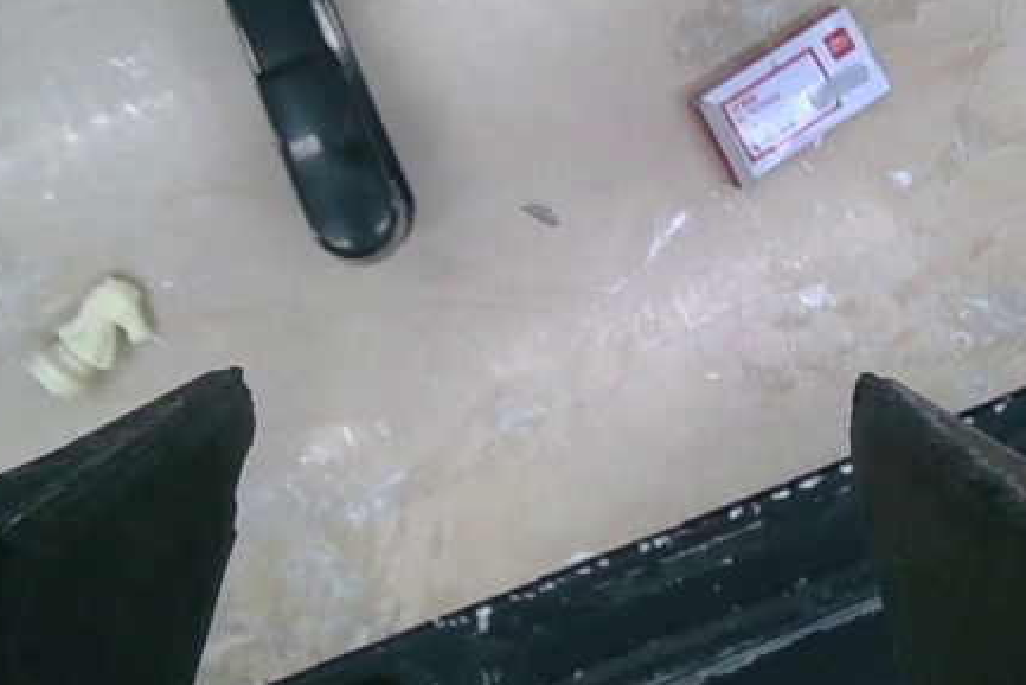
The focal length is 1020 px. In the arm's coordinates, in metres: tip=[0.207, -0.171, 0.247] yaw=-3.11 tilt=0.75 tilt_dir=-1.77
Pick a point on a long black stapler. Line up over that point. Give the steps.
Long black stapler: at (335, 145)
Spot straight below the gripper: (444, 217)
Gap right in the picture ≈ -0.037 m
Gap up in the picture ≈ 0.029 m
Picture right, in the arm's axes = (cos(yaw), sin(yaw)) = (cos(-3.11), sin(-3.11)) = (-1.000, -0.032)
Picture up, in the arm's axes = (-sin(yaw), cos(yaw)) = (0.032, -1.000)
Move = gap right × picture right + gap up × picture up = -0.037 × (-1.000, -0.032) + 0.029 × (0.032, -1.000) = (0.038, -0.028) m
Goal = tip + move = (0.207, -0.171) + (0.038, -0.028) = (0.245, -0.199) m
Length of the move = √(0.038² + (-0.028)²) = 0.047 m
Already lined up (within 0.02 m)? 0.047 ≥ 0.02, so no
